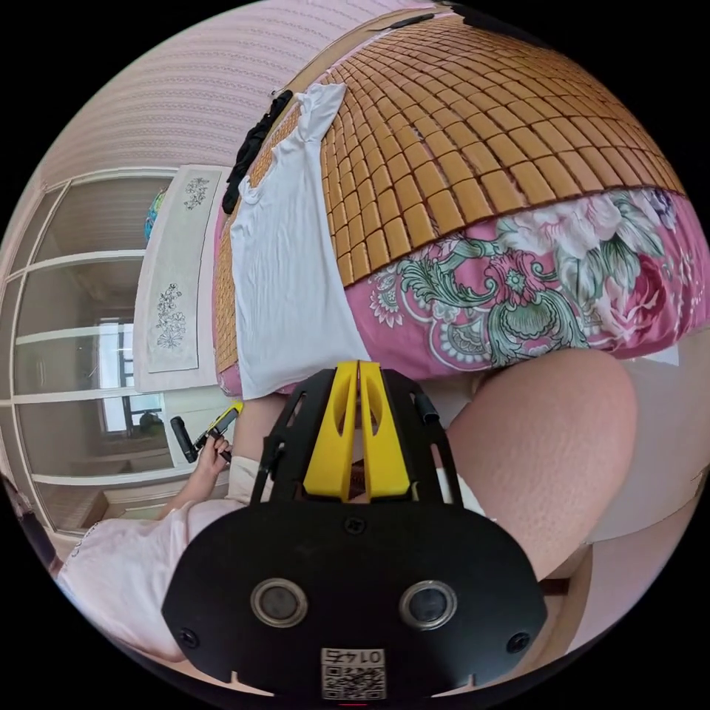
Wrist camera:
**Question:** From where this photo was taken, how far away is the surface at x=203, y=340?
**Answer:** 110 cm

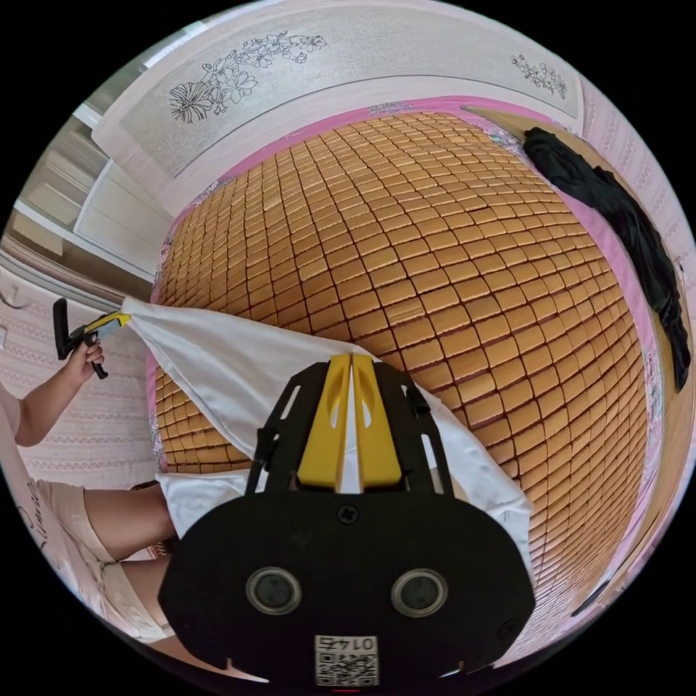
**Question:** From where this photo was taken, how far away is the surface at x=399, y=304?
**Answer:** 22 cm

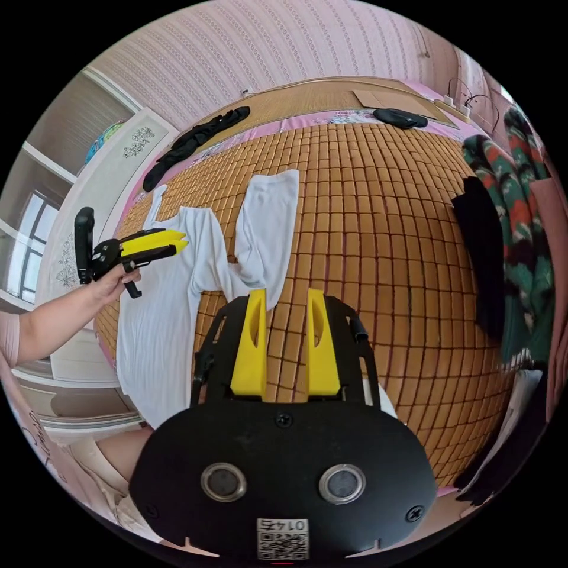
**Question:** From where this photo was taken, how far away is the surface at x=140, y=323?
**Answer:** 37 cm

